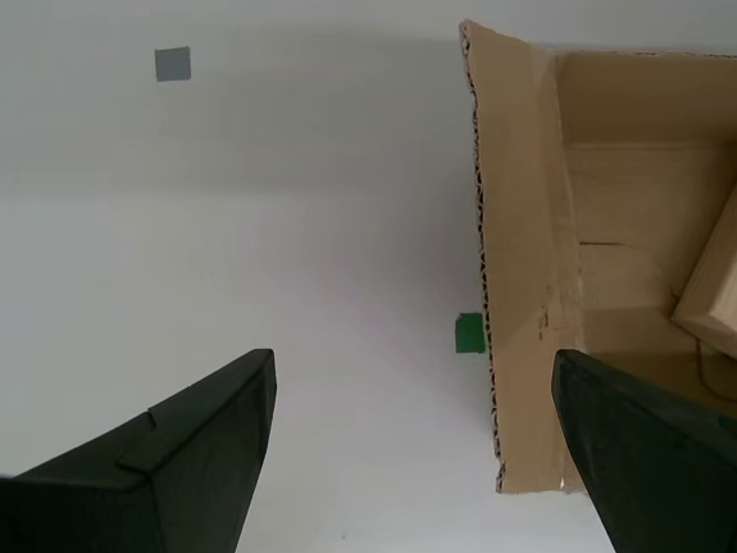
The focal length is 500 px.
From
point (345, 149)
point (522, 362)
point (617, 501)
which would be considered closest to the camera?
point (617, 501)

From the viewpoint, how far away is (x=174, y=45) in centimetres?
34.5

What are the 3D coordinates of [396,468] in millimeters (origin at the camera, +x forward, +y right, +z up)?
(309, 18, -120)

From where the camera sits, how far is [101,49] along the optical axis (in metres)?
0.343

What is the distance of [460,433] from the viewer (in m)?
0.313

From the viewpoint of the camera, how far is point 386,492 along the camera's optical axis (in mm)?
307

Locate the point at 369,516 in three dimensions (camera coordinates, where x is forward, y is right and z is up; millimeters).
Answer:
(304, 1, -148)

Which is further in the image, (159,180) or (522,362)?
(159,180)

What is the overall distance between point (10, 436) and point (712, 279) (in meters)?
0.439

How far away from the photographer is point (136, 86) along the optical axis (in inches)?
13.39

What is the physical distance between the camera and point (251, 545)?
0.299 m

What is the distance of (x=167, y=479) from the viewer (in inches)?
2.37

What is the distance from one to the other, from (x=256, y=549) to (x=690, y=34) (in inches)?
17.65

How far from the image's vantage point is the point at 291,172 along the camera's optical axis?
1.098 ft

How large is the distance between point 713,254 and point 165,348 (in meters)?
0.350

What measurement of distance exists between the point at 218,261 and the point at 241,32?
16.0 cm

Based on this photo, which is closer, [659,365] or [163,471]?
[163,471]

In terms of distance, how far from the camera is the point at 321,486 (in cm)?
30.6

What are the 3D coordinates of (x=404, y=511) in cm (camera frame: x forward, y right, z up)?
(30.5, 2.2, -14.5)

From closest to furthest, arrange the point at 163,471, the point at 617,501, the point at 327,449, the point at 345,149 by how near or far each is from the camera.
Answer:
1. the point at 163,471
2. the point at 617,501
3. the point at 327,449
4. the point at 345,149

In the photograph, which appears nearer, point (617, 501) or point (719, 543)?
point (719, 543)

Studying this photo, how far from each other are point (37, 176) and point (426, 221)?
0.258 meters
